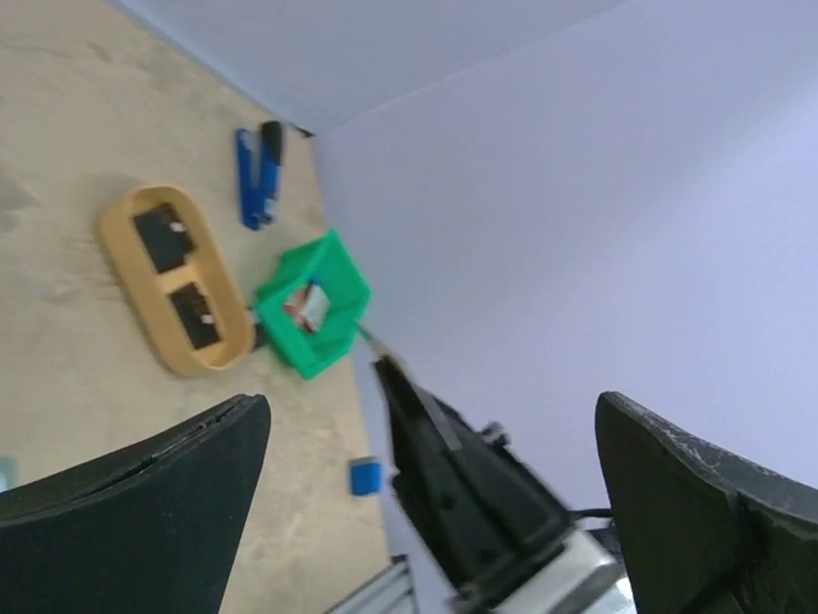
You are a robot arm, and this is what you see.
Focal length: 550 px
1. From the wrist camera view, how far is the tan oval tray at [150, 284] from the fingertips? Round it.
17 in
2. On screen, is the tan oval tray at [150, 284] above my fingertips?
yes
